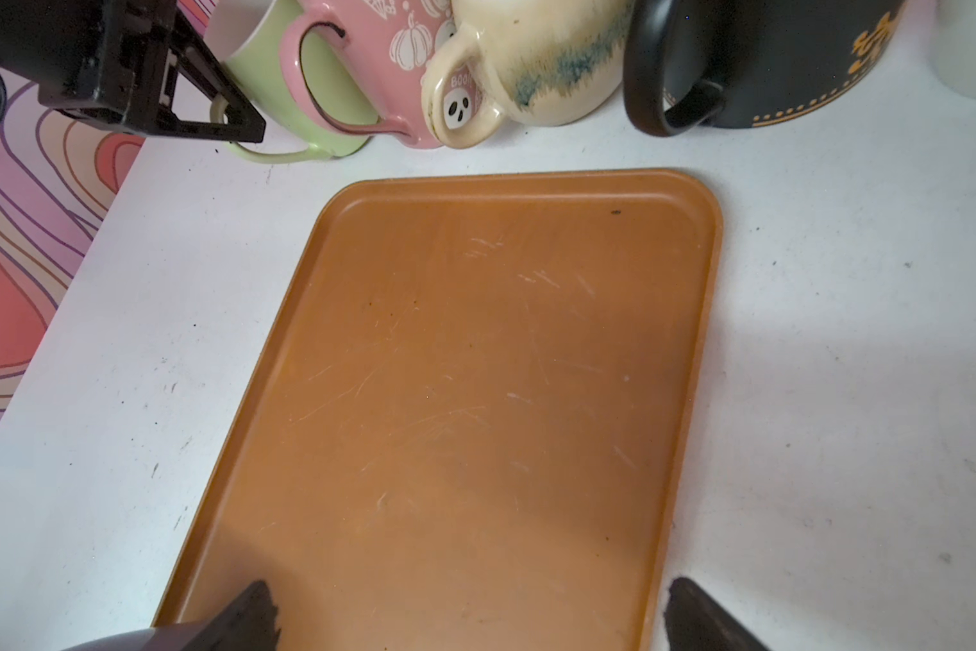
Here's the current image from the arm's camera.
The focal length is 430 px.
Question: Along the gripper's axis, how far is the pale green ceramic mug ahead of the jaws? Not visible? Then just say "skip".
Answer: 0.244 m

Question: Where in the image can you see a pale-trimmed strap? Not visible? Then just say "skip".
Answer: skip

